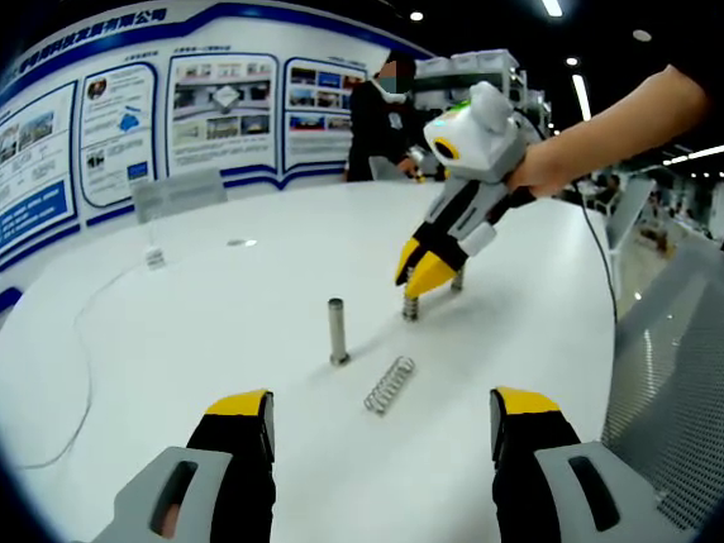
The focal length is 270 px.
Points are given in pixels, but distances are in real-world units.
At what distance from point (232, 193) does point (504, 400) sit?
2.31 m

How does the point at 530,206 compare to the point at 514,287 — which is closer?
the point at 514,287

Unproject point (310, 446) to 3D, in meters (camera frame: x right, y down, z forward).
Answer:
(-0.035, 0.112, 0.144)

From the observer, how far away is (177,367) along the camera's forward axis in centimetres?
19.4

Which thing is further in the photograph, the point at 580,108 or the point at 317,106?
the point at 580,108

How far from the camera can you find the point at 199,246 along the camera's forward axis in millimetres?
485

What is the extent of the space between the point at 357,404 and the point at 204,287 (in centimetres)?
27.5

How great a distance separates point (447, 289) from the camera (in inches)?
12.97

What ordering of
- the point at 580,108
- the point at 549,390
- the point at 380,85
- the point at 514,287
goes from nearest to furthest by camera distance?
the point at 549,390 < the point at 514,287 < the point at 380,85 < the point at 580,108

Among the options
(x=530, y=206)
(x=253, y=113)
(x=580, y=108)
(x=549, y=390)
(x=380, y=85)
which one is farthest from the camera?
(x=580, y=108)

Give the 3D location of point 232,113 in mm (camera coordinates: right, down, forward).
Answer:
(-1062, -1256, 1698)

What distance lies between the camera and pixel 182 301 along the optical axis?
11.63 inches

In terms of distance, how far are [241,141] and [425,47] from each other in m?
2.77

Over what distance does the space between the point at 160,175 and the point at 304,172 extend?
1.32 metres

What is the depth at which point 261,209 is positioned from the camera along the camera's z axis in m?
0.79

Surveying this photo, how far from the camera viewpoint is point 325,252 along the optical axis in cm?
44.6

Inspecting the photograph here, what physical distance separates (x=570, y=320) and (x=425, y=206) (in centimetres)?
61.2

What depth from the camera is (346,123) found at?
2414 millimetres

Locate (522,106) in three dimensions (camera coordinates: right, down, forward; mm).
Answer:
(1673, -1752, 2072)

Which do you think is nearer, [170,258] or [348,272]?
[348,272]

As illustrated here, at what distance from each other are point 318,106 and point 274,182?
0.84 metres

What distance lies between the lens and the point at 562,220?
0.74 meters

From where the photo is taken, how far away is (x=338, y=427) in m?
0.16
